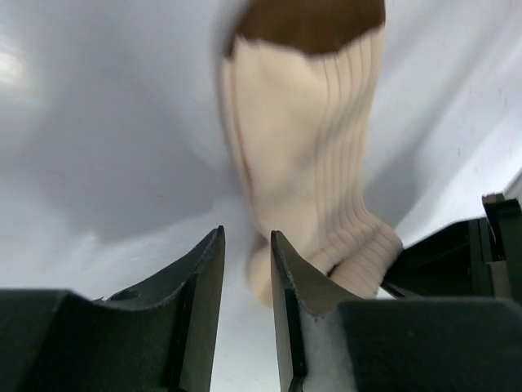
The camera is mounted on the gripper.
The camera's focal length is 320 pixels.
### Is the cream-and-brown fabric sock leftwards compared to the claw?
No.

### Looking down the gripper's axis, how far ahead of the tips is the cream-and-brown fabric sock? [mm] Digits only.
54

